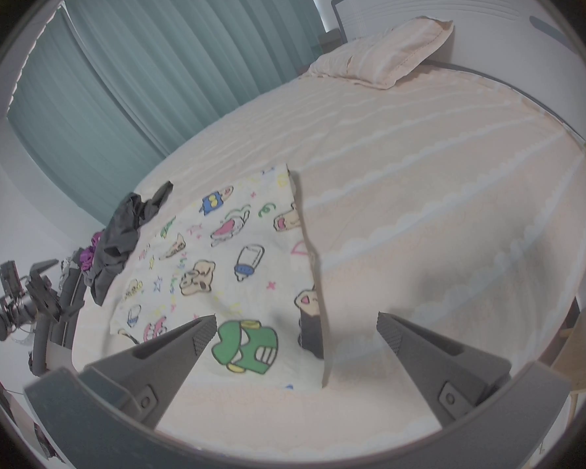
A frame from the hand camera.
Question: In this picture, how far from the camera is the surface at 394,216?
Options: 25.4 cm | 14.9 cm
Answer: 14.9 cm

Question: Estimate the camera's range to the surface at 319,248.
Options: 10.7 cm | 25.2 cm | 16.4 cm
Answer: 16.4 cm

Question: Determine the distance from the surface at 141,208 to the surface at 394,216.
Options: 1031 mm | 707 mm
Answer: 707 mm

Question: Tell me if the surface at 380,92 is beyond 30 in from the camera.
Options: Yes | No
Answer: No

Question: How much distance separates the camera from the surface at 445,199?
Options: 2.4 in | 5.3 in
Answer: 5.3 in

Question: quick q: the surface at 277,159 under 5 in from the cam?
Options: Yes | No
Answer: No

